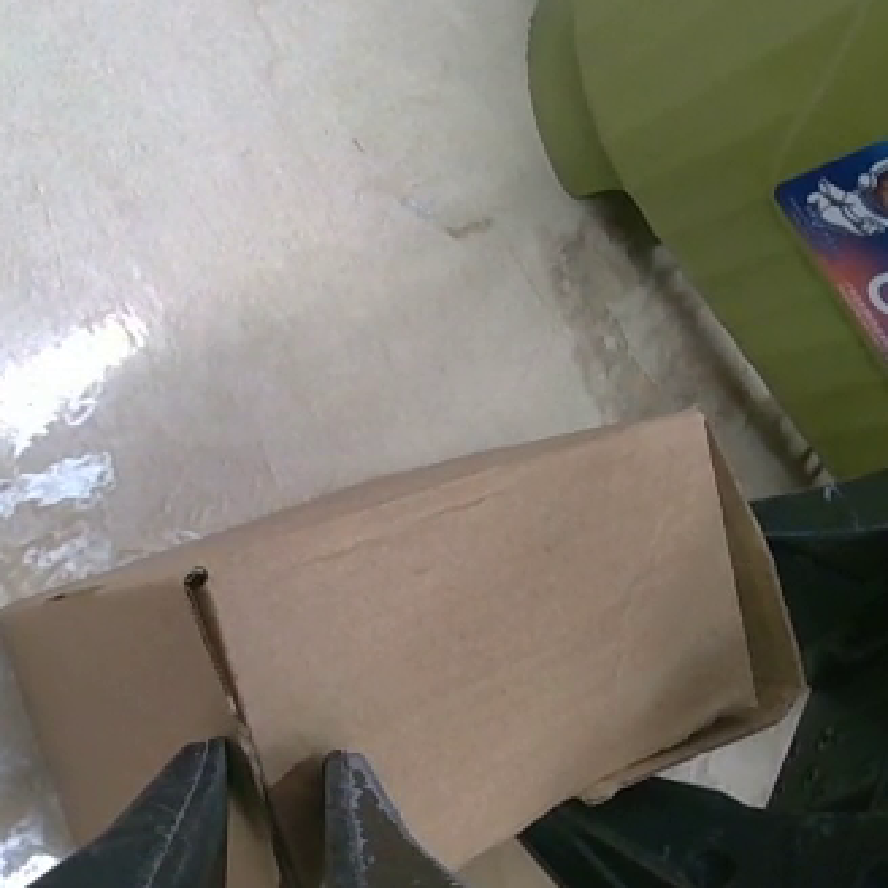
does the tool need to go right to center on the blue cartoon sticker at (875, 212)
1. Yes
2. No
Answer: 1.
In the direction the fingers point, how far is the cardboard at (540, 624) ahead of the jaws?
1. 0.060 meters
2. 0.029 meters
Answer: 2.
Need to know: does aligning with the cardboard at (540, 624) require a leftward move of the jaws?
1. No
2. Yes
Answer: 1.
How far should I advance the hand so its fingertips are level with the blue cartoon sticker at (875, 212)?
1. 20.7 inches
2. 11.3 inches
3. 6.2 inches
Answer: 3.
